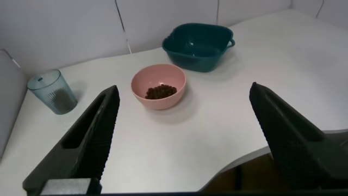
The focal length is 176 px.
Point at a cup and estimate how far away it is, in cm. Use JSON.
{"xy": [52, 93], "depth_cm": 44.8}
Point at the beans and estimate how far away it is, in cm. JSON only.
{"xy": [160, 91], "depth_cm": 48.9}
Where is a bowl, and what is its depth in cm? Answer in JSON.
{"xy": [142, 80], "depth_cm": 50.1}
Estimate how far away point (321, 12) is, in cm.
71.9
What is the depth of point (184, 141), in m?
0.40
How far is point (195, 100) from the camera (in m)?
0.49
